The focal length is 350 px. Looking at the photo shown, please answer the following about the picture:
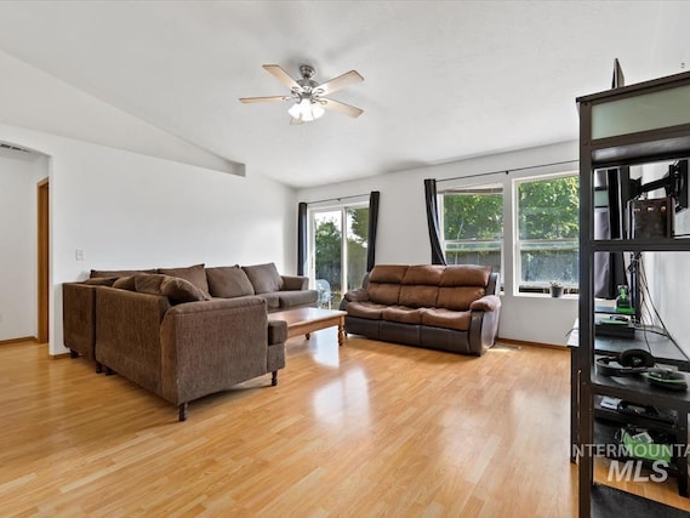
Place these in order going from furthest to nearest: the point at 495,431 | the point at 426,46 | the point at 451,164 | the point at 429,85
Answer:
the point at 451,164
the point at 429,85
the point at 426,46
the point at 495,431

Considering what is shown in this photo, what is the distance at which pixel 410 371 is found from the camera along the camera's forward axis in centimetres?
328

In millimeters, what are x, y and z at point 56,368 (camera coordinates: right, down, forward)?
(-2933, 1108, 3365)

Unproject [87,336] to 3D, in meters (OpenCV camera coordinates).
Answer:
(-2.51, 0.76, 3.24)

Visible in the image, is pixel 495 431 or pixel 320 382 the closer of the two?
pixel 495 431

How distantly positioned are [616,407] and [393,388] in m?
1.44

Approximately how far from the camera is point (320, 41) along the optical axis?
9.29ft

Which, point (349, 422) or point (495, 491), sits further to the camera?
point (349, 422)

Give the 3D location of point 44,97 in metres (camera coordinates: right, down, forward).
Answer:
(-3.42, -1.83, 3.76)

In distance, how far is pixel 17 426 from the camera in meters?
2.18

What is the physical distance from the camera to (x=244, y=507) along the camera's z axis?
150cm

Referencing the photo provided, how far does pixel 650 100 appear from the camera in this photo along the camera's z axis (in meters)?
1.10

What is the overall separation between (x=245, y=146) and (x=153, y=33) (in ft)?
6.83

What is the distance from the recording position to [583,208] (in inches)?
48.0

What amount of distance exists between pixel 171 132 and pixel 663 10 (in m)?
5.26

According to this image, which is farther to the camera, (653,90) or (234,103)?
(234,103)

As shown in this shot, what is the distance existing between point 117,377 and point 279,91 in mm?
3253

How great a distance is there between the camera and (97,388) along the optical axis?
111 inches

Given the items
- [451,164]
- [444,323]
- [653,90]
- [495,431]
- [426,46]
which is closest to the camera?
[653,90]

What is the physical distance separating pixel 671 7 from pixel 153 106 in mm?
4811

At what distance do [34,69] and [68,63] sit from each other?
0.51 m

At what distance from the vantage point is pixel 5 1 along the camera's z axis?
285 centimetres

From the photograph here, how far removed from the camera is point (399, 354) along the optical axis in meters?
3.85
